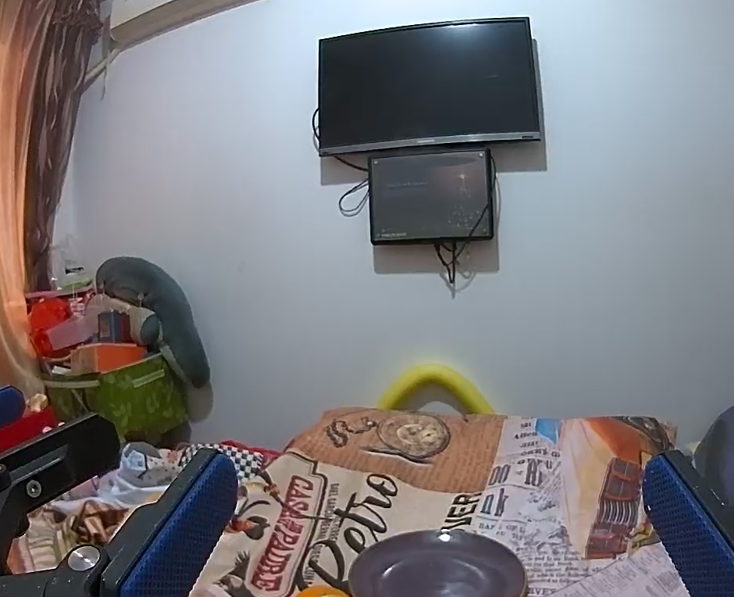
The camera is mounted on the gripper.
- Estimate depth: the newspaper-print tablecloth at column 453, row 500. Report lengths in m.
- ~0.660 meters.
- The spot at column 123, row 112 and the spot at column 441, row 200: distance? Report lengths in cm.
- ~151.4 centimeters.
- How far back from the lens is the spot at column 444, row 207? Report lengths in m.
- ~1.464 meters.
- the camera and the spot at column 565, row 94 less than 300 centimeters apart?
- Yes.
